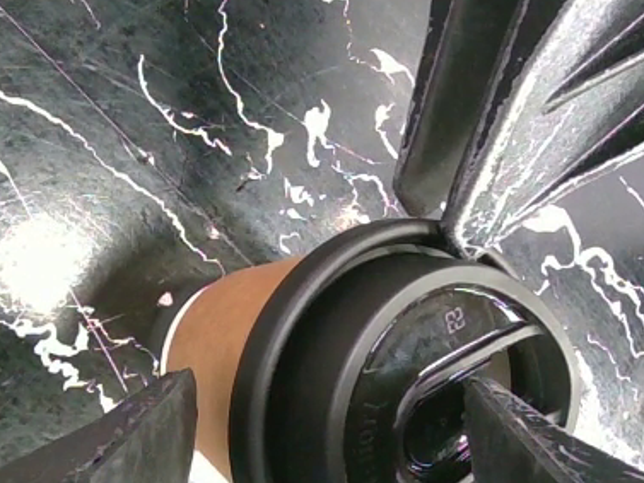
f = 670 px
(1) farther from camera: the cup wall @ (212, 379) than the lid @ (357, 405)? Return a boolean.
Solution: true
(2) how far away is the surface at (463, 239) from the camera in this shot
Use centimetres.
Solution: approximately 15 centimetres
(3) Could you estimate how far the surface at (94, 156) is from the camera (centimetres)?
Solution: approximately 20 centimetres
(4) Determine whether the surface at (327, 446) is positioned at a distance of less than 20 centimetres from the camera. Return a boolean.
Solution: true
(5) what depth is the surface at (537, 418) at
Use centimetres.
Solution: approximately 11 centimetres
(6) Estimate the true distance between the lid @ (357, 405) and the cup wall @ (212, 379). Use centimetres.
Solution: approximately 5 centimetres
